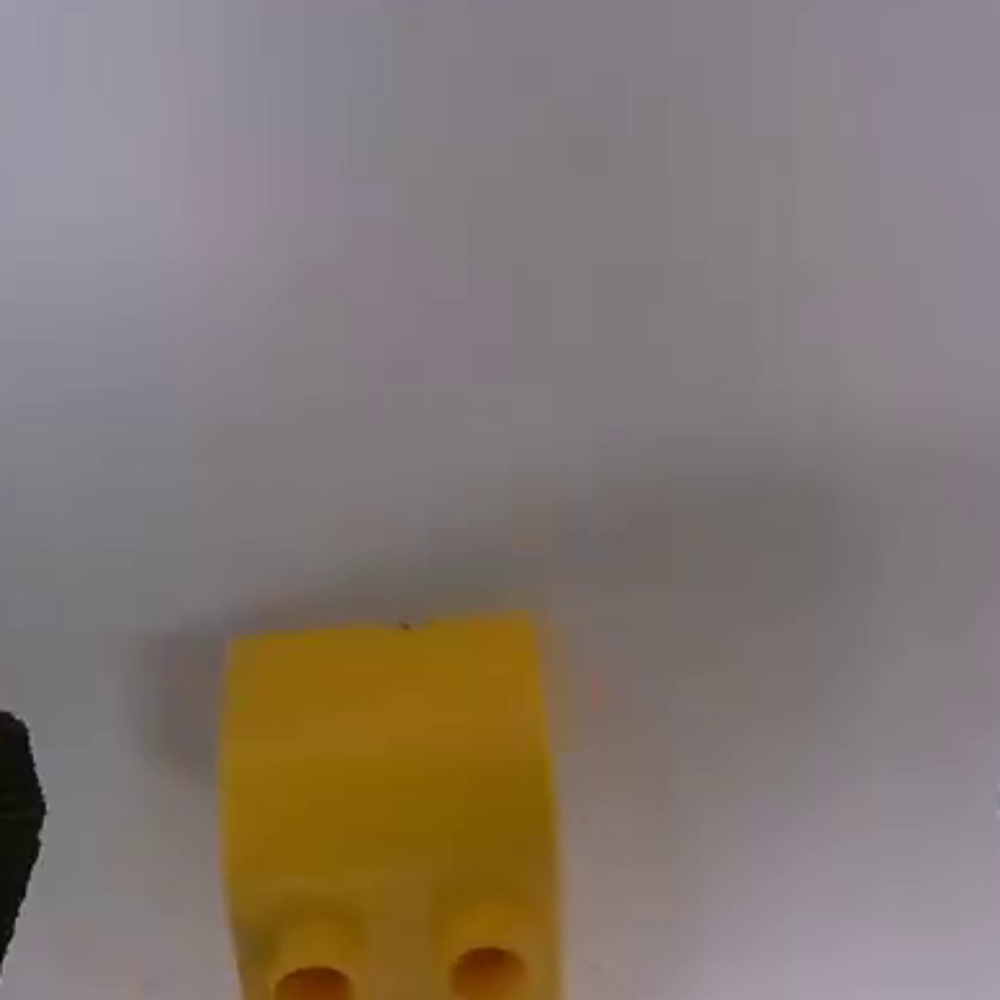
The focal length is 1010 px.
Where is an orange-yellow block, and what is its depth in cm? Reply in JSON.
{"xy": [386, 775], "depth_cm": 9.1}
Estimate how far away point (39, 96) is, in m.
0.086
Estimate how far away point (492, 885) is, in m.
0.094
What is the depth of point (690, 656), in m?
0.111
